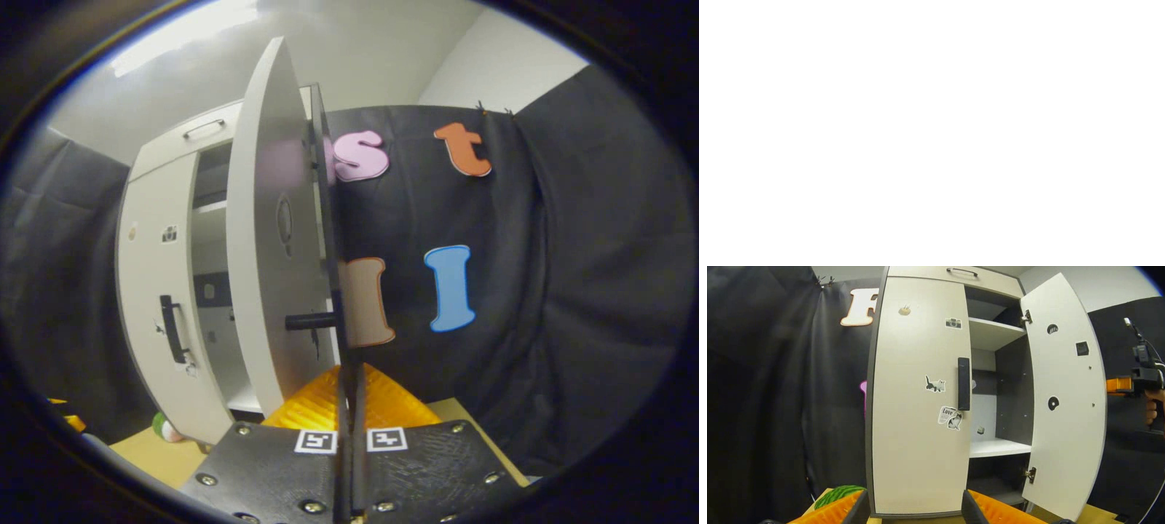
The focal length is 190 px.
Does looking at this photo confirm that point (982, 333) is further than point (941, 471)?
Yes

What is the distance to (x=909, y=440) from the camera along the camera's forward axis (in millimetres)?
438

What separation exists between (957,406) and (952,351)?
0.17 meters

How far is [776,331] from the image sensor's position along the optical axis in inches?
19.25

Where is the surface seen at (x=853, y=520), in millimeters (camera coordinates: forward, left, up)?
(85, 50, -88)

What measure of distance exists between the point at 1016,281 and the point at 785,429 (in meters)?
1.17

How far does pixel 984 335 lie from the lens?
64.3 cm

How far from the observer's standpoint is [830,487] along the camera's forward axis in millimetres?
737

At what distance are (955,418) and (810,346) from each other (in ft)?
2.70

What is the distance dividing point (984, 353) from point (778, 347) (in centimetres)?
87.3

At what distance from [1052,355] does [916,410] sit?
16.42 inches

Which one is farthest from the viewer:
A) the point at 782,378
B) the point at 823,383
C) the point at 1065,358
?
the point at 823,383

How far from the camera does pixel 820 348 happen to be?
31.20 inches

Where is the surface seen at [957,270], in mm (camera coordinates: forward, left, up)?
(537, -89, 506)

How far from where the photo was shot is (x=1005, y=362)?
740 millimetres

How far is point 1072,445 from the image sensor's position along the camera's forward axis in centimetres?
37.1

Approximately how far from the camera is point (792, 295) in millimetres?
538

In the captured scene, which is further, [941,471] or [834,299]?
[834,299]

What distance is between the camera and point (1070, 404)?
0.39 m

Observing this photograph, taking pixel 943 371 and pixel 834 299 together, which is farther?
pixel 834 299

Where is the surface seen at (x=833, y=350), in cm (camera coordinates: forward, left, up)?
(80.8, 49.1, 25.9)

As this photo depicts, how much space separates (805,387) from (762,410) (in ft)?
1.06

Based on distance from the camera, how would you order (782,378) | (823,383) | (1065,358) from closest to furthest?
(1065,358) → (782,378) → (823,383)
